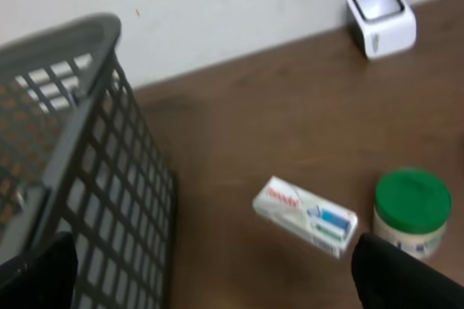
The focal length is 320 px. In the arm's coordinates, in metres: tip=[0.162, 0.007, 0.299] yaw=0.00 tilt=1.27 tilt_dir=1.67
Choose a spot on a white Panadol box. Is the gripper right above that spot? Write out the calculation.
White Panadol box: at (313, 218)
Going straight down, the gripper lands: below the image
Error right in the image ≈ 0.039 m
Error up in the image ≈ 0.164 m
Image right, in the arm's axes = (cos(yaw), sin(yaw)) = (cos(0.00), sin(0.00)) = (1.000, 0.000)
Image up, in the arm's axes = (-sin(yaw), cos(yaw)) = (0.000, 1.000)
Move = error right × image right + error up × image up = 0.039 × (1.000, 0.000) + 0.164 × (0.000, 1.000) = (0.039, 0.164) m
Target = tip + move = (0.162, 0.007) + (0.039, 0.164) = (0.201, 0.171) m
Distance to move = √(0.039² + 0.164²) = 0.169 m
Lined up (within 0.02 m)? 0.169 ≥ 0.02, so no
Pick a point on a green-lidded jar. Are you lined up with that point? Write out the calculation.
Green-lidded jar: at (412, 208)
Going straight down, the gripper lands: below the image
Error right in the image ≈ 0.129 m
Error up in the image ≈ 0.127 m
Image right, in the arm's axes = (cos(yaw), sin(yaw)) = (cos(0.00), sin(0.00)) = (1.000, 0.000)
Image up, in the arm's axes = (-sin(yaw), cos(yaw)) = (0.000, 1.000)
Move = error right × image right + error up × image up = 0.129 × (1.000, 0.000) + 0.127 × (0.000, 1.000) = (0.129, 0.127) m
Target = tip + move = (0.162, 0.007) + (0.129, 0.127) = (0.291, 0.134) m
Distance to move = √(0.129² + 0.127²) = 0.181 m
Lined up (within 0.02 m)? 0.181 ≥ 0.02, so no
